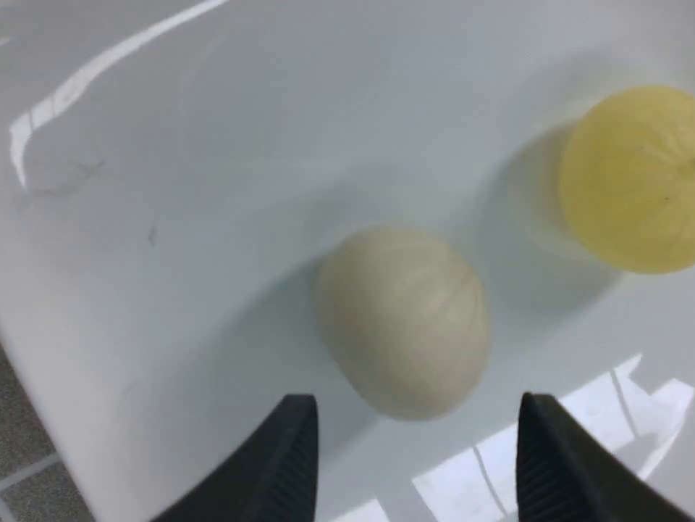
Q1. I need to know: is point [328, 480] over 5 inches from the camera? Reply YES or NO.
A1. YES.

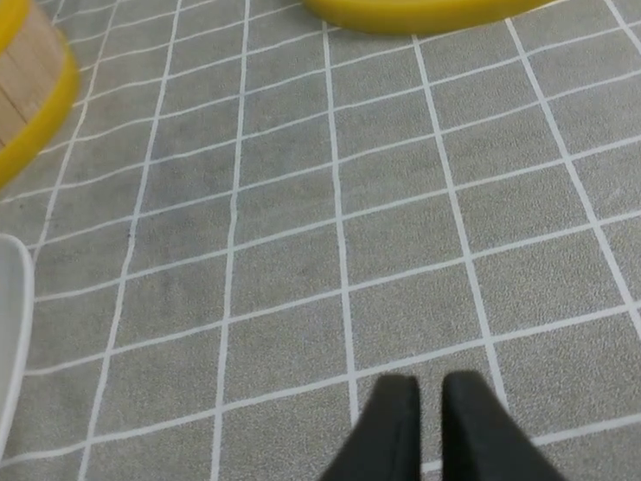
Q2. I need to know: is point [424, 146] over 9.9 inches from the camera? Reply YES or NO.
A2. YES.

